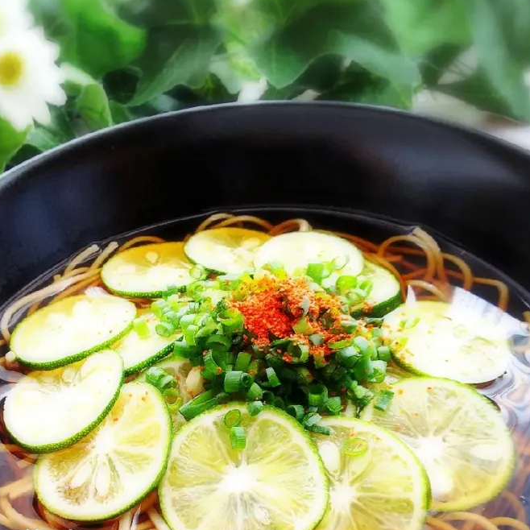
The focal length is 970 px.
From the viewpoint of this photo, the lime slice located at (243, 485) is 237 millimetres away.
